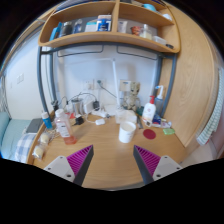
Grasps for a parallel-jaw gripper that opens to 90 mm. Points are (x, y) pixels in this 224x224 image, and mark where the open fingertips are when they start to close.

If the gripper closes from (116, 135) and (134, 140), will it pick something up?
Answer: No

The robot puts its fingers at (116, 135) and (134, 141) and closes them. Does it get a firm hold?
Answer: No

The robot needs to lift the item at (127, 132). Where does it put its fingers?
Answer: [[118, 129], [135, 132]]

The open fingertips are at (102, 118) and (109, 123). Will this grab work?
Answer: No

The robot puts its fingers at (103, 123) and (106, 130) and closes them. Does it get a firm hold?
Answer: No

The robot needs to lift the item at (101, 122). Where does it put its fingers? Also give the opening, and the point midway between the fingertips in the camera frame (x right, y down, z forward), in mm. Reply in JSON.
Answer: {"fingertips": [[94, 120], [101, 126]], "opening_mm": 75, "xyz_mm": [-89, 76, 544]}

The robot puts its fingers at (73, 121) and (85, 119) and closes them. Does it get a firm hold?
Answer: Yes

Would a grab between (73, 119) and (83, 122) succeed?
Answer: Yes

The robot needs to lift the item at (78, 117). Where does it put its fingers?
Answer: [[73, 121], [85, 118]]

